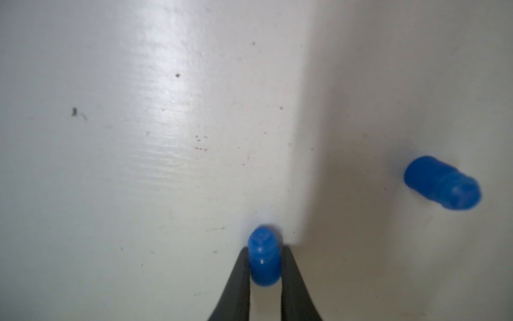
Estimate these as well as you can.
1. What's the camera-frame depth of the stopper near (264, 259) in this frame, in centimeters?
8
